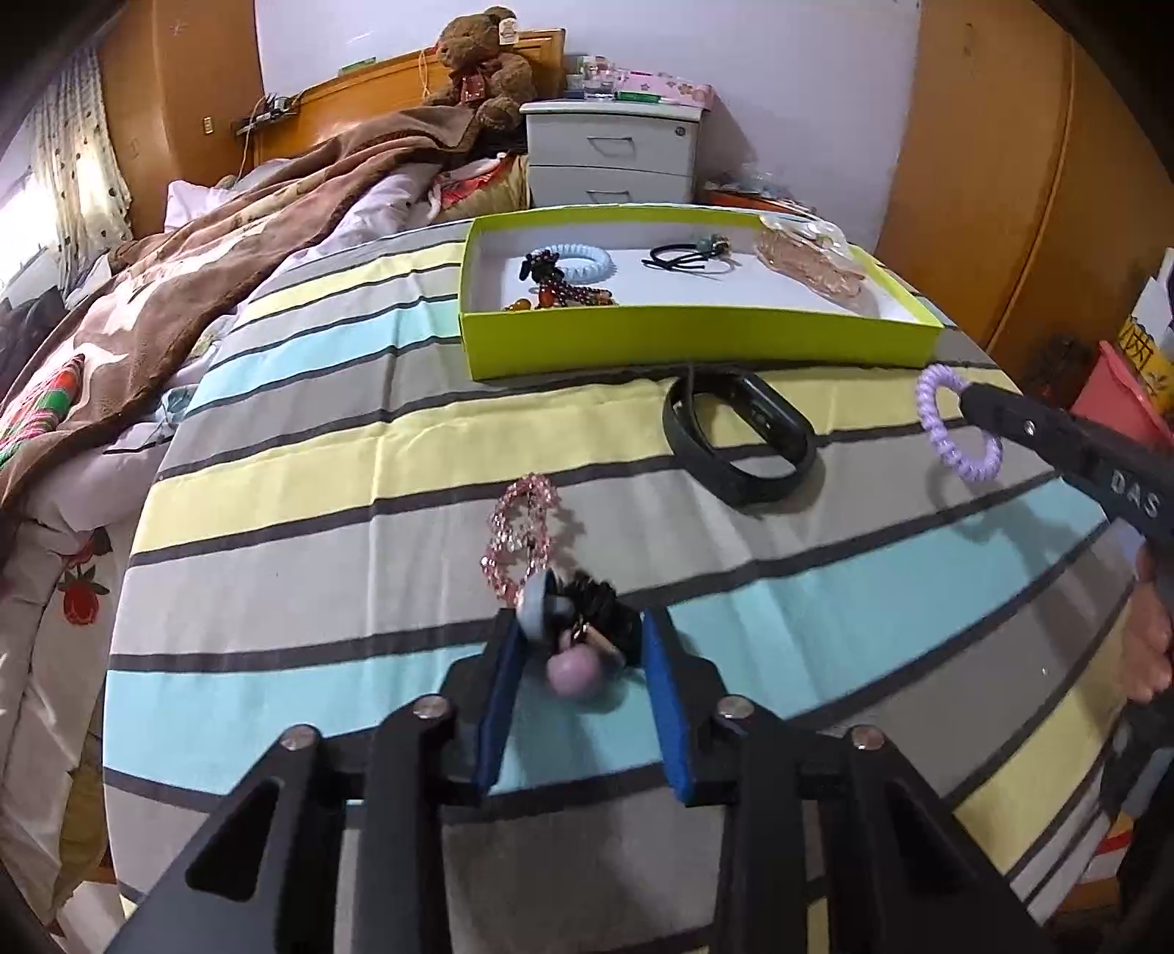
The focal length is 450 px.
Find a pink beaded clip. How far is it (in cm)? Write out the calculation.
Position in the image: (532, 494)
Endpoints: (492, 533), (551, 546)
Apparent size = √((551 − 492)² + (546 − 533)²) = 60 px
True size ≈ 2.0 cm
Depth = focal length × true size ÷ apparent size = 450 × 2.0 ÷ 60 = 15.0 cm
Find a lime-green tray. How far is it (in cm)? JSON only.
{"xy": [552, 339], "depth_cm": 18.0}
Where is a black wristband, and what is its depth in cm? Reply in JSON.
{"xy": [760, 405], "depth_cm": 16.9}
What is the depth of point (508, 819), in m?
0.10
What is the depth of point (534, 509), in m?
0.15
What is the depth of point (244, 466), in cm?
16.7
